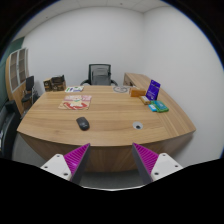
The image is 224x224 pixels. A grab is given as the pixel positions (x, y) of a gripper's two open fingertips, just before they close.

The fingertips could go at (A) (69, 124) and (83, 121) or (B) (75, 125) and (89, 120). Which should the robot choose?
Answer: B

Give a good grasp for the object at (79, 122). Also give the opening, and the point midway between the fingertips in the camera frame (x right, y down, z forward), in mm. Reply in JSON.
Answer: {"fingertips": [[76, 126], [88, 121]], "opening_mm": 81, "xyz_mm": [-174, 72, 501]}

